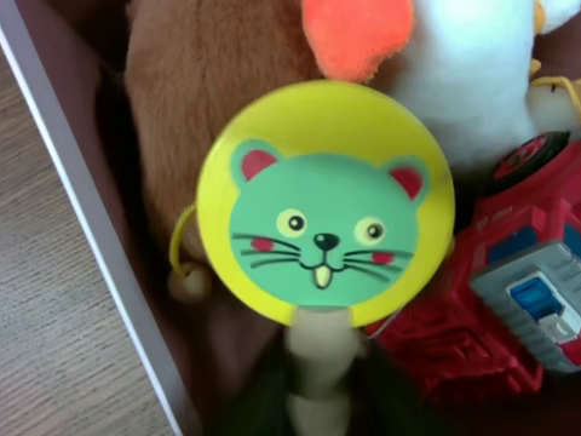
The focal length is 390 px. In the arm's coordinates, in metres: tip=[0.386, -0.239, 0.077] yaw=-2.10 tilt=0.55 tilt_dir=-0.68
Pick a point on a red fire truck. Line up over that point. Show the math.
Red fire truck: at (558, 291)
Where the gripper would land: (324, 358)
Error right in the picture: about 0.063 m
Error up in the picture: about 0.016 m
Picture right, in the arm's axes = (cos(yaw), sin(yaw)) = (cos(-2.10), sin(-2.10)) = (-0.505, -0.863)
Picture up, in the arm's axes = (-sin(yaw), cos(yaw)) = (0.863, -0.505)
Move = error right * picture right + error up * picture up = 0.063 * (-0.505, -0.863) + 0.016 * (0.863, -0.505) = (-0.018, -0.062) m
Target = tip + move = (0.386, -0.239) + (-0.018, -0.062) = (0.368, -0.301) m
Distance to move = sqrt((-0.018)^2 + (-0.062)^2) = 0.065 m
Lined up before moving (within 0.02 m)? 0.065 >= 0.02, so no
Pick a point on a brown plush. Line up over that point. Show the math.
Brown plush: at (202, 98)
Where the gripper would land: (324, 358)
Error right in the picture: about -0.031 m
Error up in the picture: about 0.063 m
Picture right, in the arm's axes = (cos(yaw), sin(yaw)) = (cos(-2.10), sin(-2.10)) = (-0.505, -0.863)
Picture up, in the arm's axes = (-sin(yaw), cos(yaw)) = (0.863, -0.505)
Move = error right * picture right + error up * picture up = -0.031 * (-0.505, -0.863) + 0.063 * (0.863, -0.505) = (0.070, -0.005) m
Target = tip + move = (0.386, -0.239) + (0.070, -0.005) = (0.456, -0.244) m
Distance to move = sqrt(0.070^2 + (-0.005)^2) = 0.070 m
Lined up before moving (within 0.02 m)? 0.070 >= 0.02, so no
